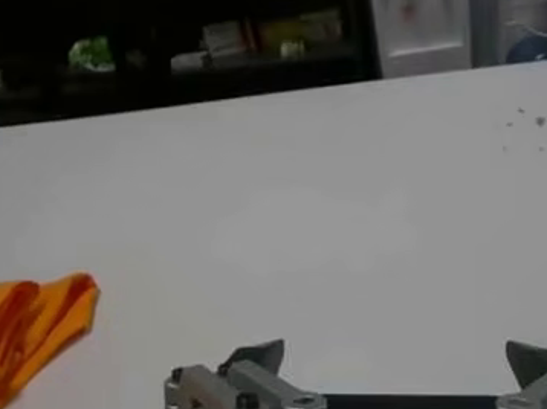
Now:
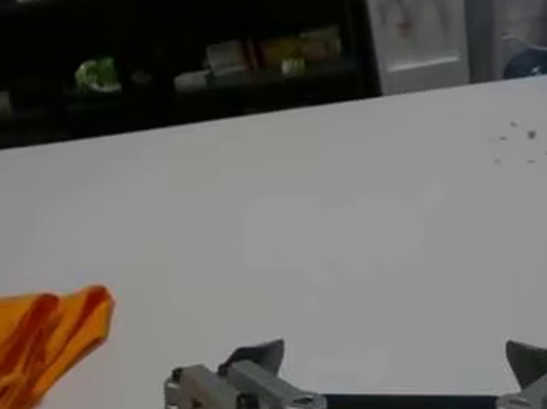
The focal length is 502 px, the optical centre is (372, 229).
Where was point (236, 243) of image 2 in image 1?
[228, 231]
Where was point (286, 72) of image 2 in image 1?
[285, 55]
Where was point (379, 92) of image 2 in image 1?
[380, 75]
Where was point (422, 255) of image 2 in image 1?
[424, 247]
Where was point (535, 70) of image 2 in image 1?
[539, 57]
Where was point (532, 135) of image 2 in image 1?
[541, 121]
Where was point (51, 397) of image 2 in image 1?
[30, 391]
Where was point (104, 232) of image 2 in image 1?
[91, 217]
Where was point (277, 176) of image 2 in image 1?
[273, 161]
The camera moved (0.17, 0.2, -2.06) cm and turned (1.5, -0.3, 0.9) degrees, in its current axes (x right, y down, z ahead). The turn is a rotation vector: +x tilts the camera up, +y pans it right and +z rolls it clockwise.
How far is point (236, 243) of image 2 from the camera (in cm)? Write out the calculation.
Same point in image 1: (228, 231)
Lens distortion: small
Corrected for the turn = (228, 231) rotated by (-1.5, 0.3, -0.9) degrees = (231, 246)
Disparity in x = 231 − 236 = -5 px, too small to triangulate
Depth ≈ 44.9 cm
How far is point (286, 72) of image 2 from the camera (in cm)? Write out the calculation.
Same point in image 1: (285, 55)
Lens distortion: small
Corrected for the turn = (285, 55) rotated by (-1.5, 0.3, -0.9) degrees = (286, 71)
Disparity in y = 71 − 72 = -1 px, too small to triangulate
Depth ≈ 178.2 cm
